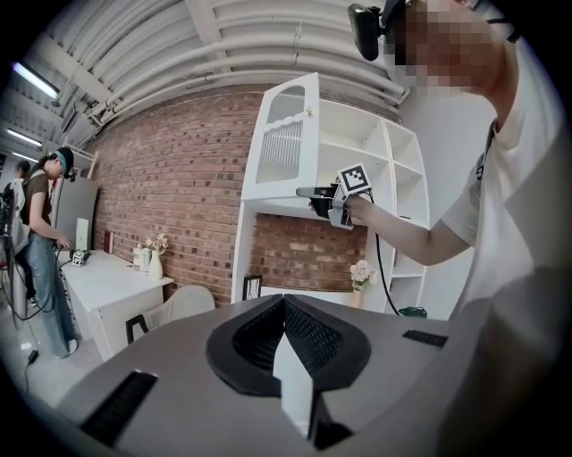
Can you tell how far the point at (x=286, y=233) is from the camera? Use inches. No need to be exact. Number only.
33
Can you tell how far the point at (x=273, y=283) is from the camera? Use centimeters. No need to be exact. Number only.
81
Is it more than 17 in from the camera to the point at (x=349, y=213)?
No.
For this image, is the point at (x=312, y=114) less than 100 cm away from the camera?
Yes.
